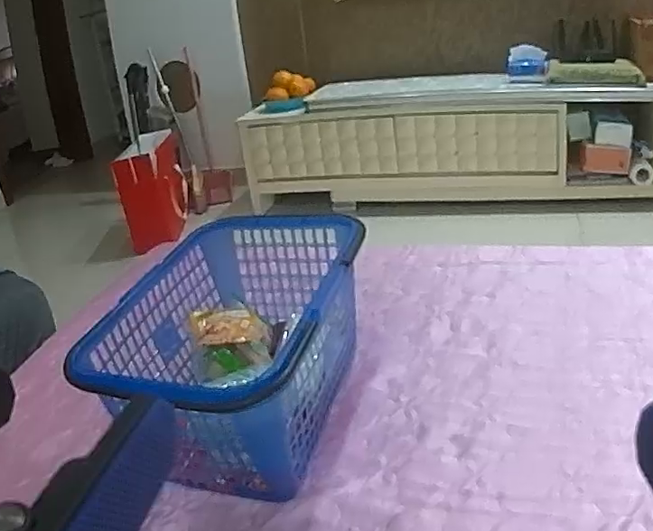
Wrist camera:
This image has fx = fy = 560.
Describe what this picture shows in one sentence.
A basket with some packets inside stands on a quilted cloth in a room, with a long low cabinet, a shopping bag and cleaning tools in the background.

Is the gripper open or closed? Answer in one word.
Open

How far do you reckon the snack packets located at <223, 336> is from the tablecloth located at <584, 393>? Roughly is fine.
About 12 inches, straight-line.

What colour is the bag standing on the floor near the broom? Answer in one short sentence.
The bag is red.

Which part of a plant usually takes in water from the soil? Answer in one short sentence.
The roots usually take in water from the soil.

